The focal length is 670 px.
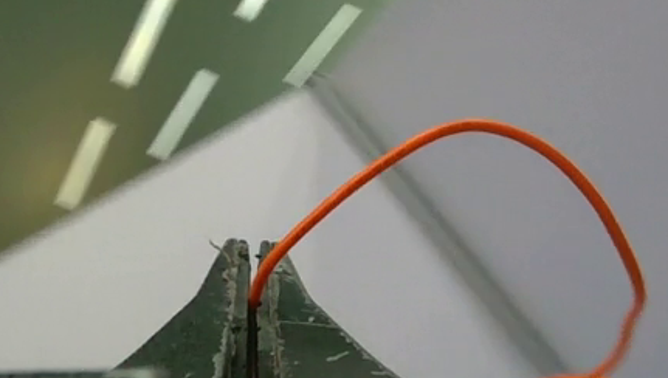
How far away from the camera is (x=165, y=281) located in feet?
2.841

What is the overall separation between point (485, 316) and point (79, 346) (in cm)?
65.3

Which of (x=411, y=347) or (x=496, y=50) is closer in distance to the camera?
(x=496, y=50)

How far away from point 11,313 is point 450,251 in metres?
0.680

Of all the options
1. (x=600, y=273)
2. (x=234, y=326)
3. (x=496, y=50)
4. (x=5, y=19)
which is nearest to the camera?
(x=234, y=326)

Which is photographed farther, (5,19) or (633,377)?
(5,19)

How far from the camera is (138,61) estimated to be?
5.281 ft

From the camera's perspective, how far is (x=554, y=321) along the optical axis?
1070 mm

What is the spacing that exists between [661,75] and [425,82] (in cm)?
31.4

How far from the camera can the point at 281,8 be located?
196.2cm

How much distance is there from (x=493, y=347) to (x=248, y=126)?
1.731ft

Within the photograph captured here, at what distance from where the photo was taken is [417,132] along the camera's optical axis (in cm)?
106.4

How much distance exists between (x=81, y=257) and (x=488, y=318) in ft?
2.173

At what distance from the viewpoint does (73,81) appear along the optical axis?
149.5 centimetres

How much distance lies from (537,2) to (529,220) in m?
0.320

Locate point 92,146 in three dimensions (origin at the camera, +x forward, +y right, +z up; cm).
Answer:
(146.0, -54.7, 9.6)

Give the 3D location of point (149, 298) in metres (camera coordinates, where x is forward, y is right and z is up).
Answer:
(0.844, -0.238, -0.140)

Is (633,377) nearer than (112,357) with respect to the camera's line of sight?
No

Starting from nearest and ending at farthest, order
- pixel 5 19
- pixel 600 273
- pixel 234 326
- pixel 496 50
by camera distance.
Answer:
pixel 234 326
pixel 496 50
pixel 600 273
pixel 5 19

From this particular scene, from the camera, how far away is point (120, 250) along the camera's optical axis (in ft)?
2.788

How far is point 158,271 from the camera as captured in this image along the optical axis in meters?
0.866

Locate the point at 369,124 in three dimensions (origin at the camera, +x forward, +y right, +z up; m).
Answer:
(1.116, 0.055, 0.107)

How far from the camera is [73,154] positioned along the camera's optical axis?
143.3 cm
